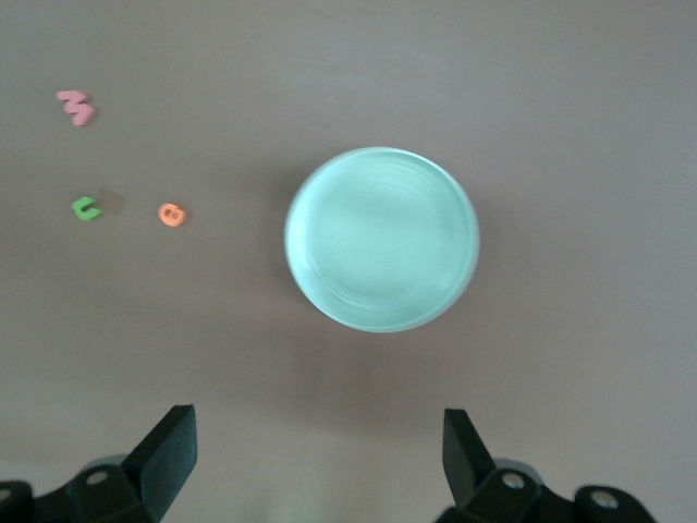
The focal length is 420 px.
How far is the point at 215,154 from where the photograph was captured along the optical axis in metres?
0.45

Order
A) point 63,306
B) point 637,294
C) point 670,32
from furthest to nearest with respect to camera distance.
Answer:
point 63,306 → point 637,294 → point 670,32

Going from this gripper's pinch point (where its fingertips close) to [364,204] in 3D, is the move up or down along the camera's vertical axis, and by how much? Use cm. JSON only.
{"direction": "up", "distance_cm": 12.2}

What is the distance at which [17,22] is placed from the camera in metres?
0.42

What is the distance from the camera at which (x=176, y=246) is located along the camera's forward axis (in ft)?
1.58

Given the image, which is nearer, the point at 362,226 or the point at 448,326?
the point at 362,226

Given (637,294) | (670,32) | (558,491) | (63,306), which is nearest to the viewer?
(670,32)

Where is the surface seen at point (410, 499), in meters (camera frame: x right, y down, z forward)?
(0.080, 0.321, 0.568)

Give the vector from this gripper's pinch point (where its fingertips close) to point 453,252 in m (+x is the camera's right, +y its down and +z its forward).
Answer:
(0.121, -0.072, 0.290)

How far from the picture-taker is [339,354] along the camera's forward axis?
0.51 meters

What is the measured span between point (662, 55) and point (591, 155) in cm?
10.4

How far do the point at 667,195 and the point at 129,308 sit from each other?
2.015 ft

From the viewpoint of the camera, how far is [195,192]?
1.512 ft

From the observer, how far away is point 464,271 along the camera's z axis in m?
0.45

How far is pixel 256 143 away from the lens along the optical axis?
1.447 feet

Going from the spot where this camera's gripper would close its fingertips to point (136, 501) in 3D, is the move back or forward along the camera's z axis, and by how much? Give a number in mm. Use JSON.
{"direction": "back", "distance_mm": 61}

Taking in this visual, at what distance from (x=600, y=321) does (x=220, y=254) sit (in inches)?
17.34

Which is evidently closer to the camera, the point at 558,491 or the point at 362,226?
the point at 362,226

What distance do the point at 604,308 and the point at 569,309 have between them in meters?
0.04

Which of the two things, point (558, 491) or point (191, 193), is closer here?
point (191, 193)

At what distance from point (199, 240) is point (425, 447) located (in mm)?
380

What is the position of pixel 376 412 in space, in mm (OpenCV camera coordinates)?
(31, 188, 530)

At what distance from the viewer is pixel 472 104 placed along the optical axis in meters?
0.42

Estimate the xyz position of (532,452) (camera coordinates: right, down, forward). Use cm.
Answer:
(23.1, 24.2, 53.4)

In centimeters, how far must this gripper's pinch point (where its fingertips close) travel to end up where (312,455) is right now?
44.1

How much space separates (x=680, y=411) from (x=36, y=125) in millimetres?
807

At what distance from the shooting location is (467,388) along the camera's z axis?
1.681ft
